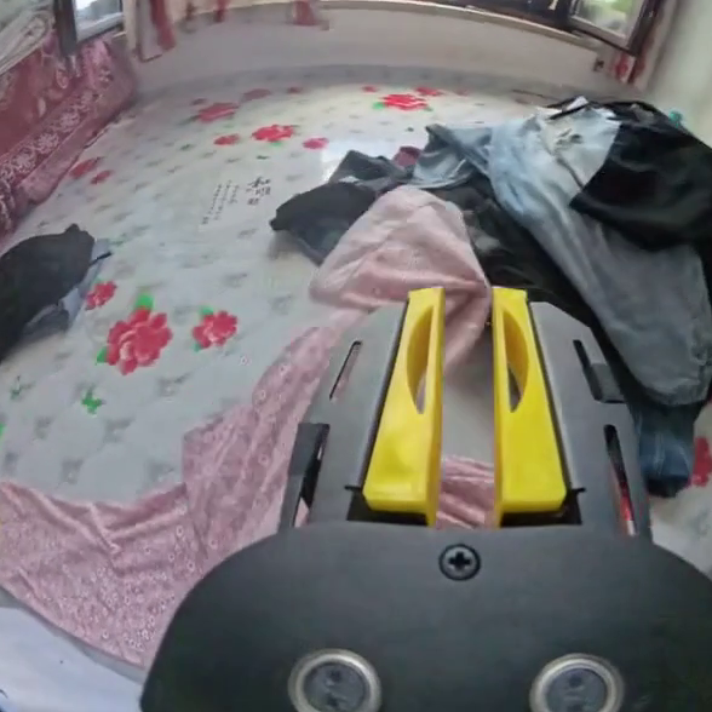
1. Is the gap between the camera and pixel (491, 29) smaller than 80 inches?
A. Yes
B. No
A. Yes
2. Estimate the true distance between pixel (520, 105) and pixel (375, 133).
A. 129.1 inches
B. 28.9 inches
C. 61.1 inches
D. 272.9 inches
B. 28.9 inches
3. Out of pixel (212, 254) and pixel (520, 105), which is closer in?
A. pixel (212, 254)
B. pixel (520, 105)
A. pixel (212, 254)
